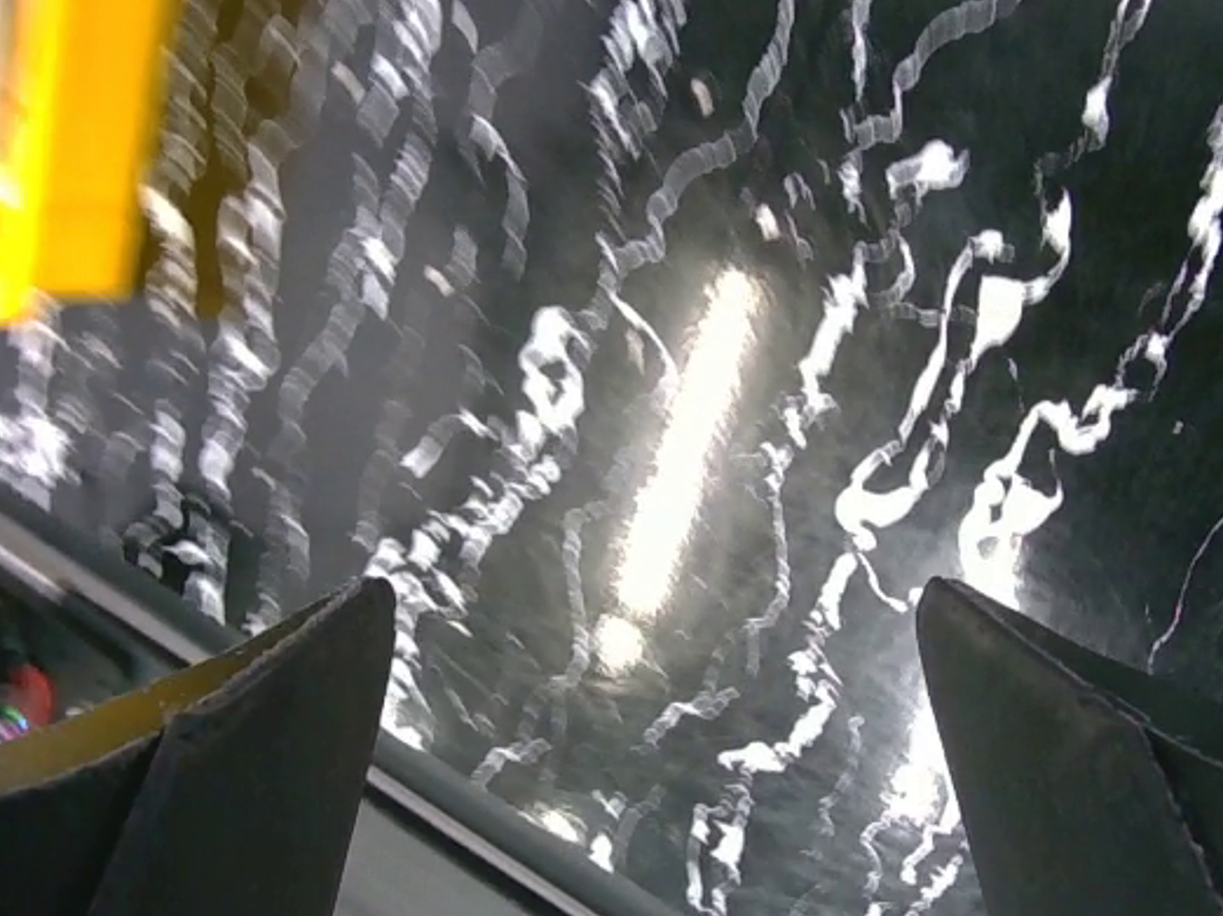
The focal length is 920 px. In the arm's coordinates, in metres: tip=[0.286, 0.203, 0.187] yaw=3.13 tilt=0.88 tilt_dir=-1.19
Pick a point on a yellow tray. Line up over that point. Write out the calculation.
Yellow tray: at (38, 8)
Where the gripper would land: (876, 500)
Offset right in the image ~ -0.308 m
Offset up in the image ~ 0.188 m
Image right, in the arm's axes = (cos(yaw), sin(yaw)) = (cos(3.13), sin(3.13)) = (-1.000, 0.012)
Image up, in the arm's axes = (-sin(yaw), cos(yaw)) = (-0.012, -1.000)
Move = offset right * image right + offset up * image up = -0.308 * (-1.000, 0.012) + 0.188 * (-0.012, -1.000) = (0.306, -0.192) m
Target = tip + move = (0.286, 0.203) + (0.306, -0.192) = (0.592, 0.011) m
Length of the move = sqrt(0.306**2 + (-0.192)**2) = 0.361 m
Lined up before the move (within 0.02 m)? 0.361 >= 0.02, so no
